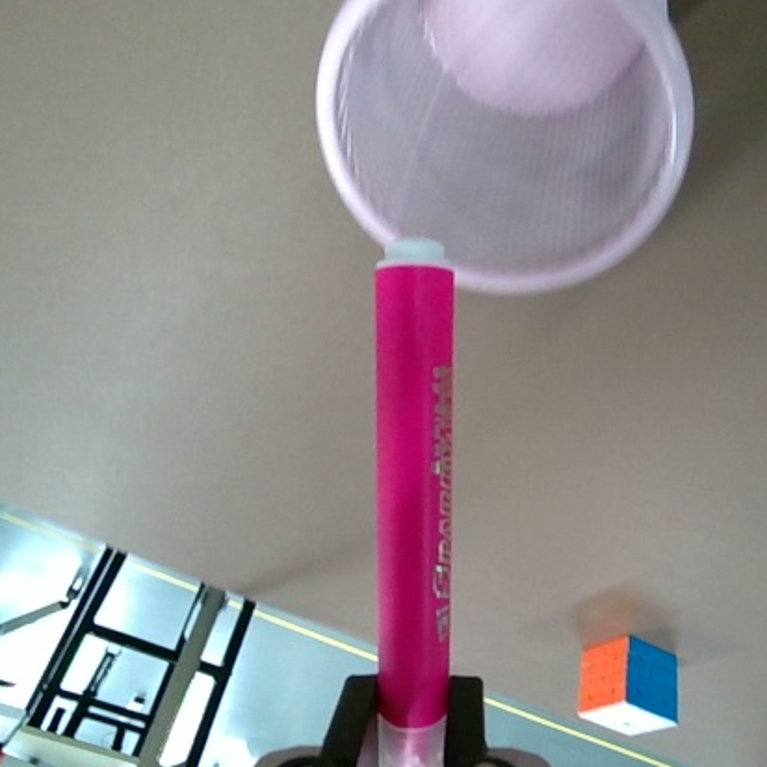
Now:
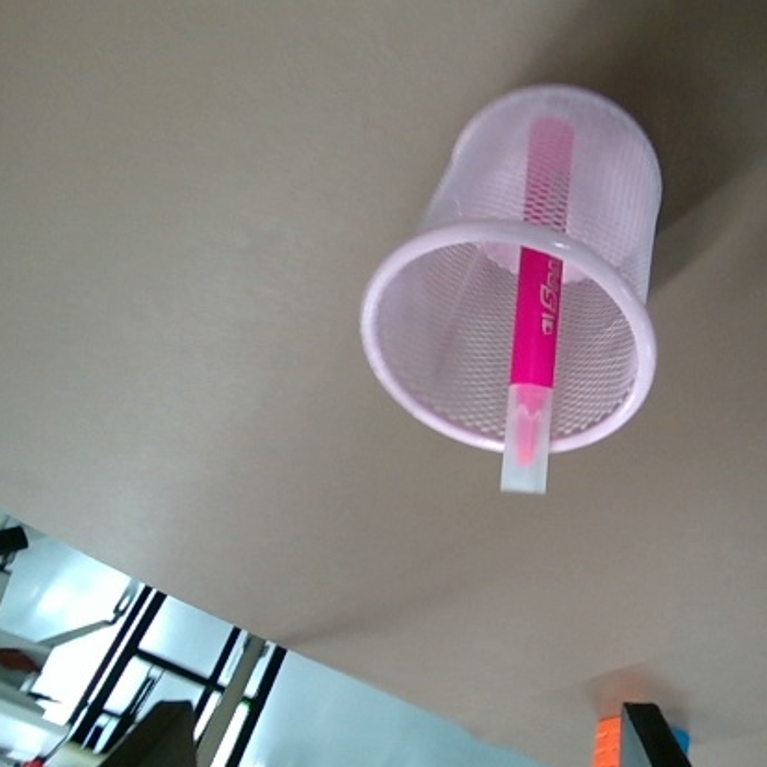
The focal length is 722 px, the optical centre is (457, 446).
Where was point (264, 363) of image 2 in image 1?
[198, 249]
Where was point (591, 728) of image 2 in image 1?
[576, 659]
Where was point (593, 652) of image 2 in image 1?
[577, 574]
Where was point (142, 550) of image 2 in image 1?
[77, 497]
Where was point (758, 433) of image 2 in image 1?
[762, 293]
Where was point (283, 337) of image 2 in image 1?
[217, 212]
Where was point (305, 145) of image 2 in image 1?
out of view
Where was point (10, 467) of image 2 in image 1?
out of view
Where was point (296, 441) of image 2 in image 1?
[242, 347]
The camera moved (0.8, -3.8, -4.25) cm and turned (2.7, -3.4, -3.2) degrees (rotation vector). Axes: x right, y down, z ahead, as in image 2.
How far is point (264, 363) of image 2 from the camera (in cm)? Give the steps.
Same point in image 1: (198, 249)
Lens distortion: small
With the camera's turn undone = (198, 249) rotated by (-2.7, 3.4, 3.2) degrees = (258, 276)
Shift in y = 276 - 363 = -87 px
Pixels from centre = 276 - 446 = -170 px
Depth = (focal length · move down - pixels from centre · move ahead) / shift = (722 · (-3.8) - (-170) · (-4.25)) / (-87) = (-2743.6 - 722.5) / (-87) = -3466.1 / (-87) = 39.8 cm
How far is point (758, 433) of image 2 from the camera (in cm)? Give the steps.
Same point in image 1: (762, 293)
Lens distortion: small
With the camera's turn undone = (762, 293) rotated by (-2.7, 3.4, 3.2) degrees = (818, 343)
Shift in y = 343 - 433 = -90 px
Pixels from centre = 343 - 446 = -103 px
Depth = (focal length · move down - pixels from centre · move ahead) / shift = (722 · (-3.8) - (-103) · (-4.25)) / (-90) = (-2743.6 - 437.75) / (-90) = -3181.35 / (-90) = 35.3 cm
